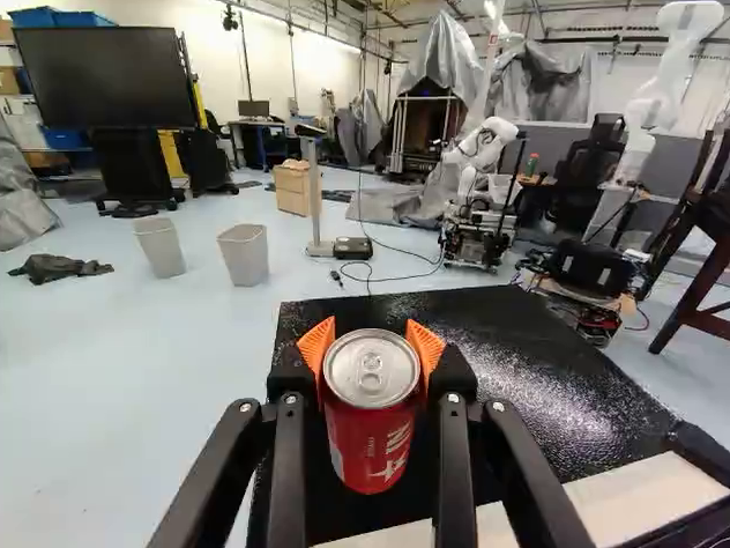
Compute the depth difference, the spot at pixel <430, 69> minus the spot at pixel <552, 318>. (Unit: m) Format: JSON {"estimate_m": 3.79}
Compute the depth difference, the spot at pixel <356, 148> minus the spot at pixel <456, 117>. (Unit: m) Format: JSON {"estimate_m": 3.15}
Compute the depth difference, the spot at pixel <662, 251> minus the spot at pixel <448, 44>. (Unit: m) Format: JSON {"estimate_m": -2.39}
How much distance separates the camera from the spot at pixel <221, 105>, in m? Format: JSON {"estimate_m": 5.90}
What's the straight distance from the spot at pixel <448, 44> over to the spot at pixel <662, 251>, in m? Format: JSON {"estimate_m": 4.13}
